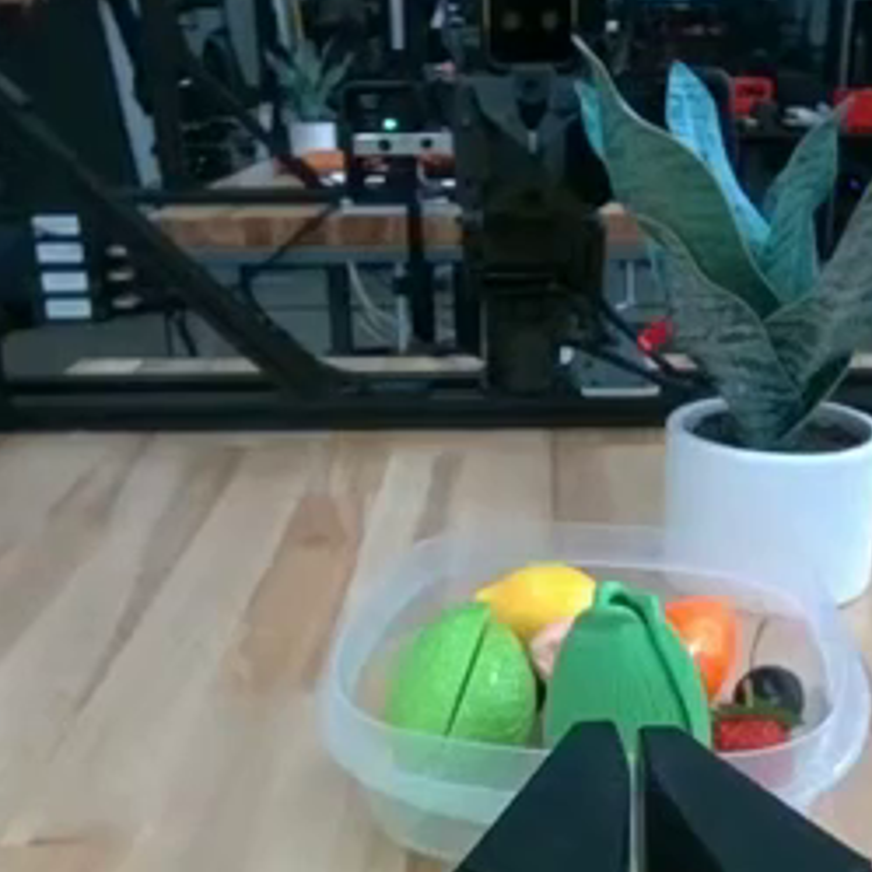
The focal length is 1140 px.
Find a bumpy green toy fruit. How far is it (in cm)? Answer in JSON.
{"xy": [628, 681], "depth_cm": 30.1}
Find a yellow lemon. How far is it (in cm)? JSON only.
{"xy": [541, 593], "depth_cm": 42.0}
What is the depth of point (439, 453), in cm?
68.7
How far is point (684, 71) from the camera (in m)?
0.52
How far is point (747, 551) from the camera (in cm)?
49.2
